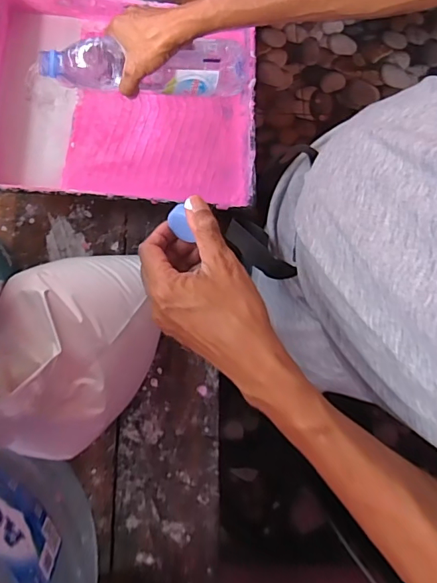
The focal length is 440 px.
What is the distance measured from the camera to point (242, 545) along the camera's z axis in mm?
1404

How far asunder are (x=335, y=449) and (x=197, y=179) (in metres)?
0.350

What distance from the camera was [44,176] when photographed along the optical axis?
0.527 m

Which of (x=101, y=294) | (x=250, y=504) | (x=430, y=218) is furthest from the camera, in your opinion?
(x=250, y=504)

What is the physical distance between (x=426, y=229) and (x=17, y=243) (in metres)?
0.467

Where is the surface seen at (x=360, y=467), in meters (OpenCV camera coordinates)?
(0.077, 0.089, 0.331)

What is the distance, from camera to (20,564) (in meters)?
0.364

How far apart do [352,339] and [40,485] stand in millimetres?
308

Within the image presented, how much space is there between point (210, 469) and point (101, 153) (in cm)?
39.8

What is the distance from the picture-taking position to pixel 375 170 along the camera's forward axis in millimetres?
321

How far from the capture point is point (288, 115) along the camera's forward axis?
4.507 ft

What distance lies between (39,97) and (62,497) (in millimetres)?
451

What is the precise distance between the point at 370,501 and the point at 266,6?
1.197ft

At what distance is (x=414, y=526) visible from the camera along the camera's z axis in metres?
0.329

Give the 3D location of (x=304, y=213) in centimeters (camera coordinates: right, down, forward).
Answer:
(6.8, -7.4, 38.8)

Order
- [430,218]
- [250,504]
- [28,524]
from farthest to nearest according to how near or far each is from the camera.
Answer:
[250,504] > [28,524] > [430,218]

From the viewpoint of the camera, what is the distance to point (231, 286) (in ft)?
1.090

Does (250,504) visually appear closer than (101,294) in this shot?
No

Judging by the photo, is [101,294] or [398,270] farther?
[101,294]

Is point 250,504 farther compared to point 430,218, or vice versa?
point 250,504

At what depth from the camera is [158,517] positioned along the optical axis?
606 mm

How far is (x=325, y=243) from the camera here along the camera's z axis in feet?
1.184

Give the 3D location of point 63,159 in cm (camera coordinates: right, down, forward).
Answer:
(-20.3, -17.5, 53.0)
